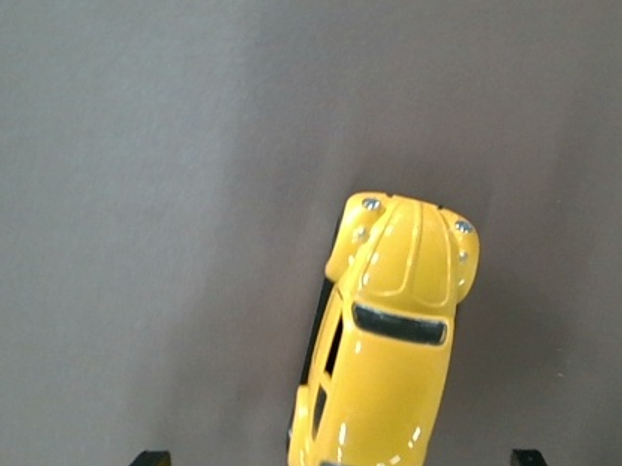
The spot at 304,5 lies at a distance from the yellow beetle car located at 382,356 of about 12 cm.
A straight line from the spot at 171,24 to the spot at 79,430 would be 14 cm long.
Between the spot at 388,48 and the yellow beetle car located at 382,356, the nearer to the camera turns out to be the yellow beetle car located at 382,356.
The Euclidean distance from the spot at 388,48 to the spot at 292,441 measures 13 cm.
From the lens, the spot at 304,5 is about 19 cm away.
